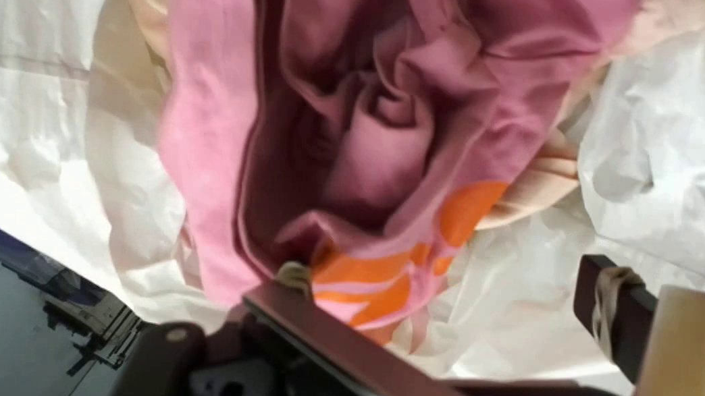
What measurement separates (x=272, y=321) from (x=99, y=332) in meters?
5.212

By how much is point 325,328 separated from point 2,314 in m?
4.741

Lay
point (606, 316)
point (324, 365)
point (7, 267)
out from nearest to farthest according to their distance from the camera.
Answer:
1. point (324, 365)
2. point (606, 316)
3. point (7, 267)

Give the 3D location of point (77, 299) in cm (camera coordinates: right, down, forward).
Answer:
(-226.1, 83.5, 407.5)

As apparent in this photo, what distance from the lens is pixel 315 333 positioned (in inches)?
3.91

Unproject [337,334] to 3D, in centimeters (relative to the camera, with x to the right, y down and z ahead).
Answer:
(-0.3, 2.7, 9.9)

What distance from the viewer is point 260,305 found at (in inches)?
4.51

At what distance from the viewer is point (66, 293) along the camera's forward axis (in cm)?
397.5

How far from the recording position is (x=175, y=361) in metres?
0.093

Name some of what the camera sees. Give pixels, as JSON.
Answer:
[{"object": "pink cloth", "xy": [383, 158]}, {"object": "white plastic bag", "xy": [6, 131]}]

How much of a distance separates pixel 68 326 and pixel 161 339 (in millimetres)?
5153

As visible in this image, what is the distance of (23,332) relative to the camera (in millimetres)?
4094

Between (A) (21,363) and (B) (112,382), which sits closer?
(A) (21,363)

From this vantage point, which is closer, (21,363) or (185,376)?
(185,376)

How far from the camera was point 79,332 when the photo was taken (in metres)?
4.555

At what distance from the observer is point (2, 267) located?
377.3 cm

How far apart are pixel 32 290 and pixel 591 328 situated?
15.798 ft

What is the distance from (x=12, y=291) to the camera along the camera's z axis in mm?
3905
